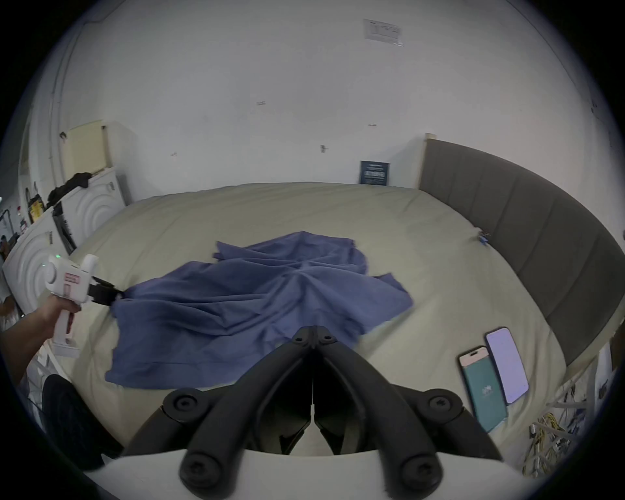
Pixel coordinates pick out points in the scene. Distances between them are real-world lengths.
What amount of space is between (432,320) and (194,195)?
1.145 meters

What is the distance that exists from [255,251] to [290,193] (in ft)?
1.486

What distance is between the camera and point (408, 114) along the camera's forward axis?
2.540 ft

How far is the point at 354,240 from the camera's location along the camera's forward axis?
1.564ft

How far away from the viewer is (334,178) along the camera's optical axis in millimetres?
1031

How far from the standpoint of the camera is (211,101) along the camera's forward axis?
728mm

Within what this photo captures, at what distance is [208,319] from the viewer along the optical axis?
262 millimetres

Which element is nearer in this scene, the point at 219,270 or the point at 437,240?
the point at 219,270

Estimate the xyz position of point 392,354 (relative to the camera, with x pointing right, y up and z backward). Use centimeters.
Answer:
(12.4, -16.2, -24.0)

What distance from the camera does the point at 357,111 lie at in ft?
2.613

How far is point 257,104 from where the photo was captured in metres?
0.770

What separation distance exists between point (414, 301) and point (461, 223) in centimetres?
42.9

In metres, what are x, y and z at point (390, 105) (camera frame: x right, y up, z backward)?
(0.428, 0.800, -0.756)

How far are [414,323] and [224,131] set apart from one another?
121.3cm

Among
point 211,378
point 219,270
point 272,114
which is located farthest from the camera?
point 272,114

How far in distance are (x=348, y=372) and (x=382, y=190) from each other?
90.4 centimetres

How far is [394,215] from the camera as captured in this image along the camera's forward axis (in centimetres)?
59.6

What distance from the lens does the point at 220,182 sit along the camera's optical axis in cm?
102.7

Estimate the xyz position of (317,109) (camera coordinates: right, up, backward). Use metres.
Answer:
(0.028, 0.747, -0.799)

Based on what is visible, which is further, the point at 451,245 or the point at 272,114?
the point at 272,114

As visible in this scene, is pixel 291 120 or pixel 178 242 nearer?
pixel 178 242

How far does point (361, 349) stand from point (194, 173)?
1293mm

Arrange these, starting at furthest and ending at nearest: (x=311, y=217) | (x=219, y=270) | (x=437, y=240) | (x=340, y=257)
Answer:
1. (x=311, y=217)
2. (x=437, y=240)
3. (x=340, y=257)
4. (x=219, y=270)
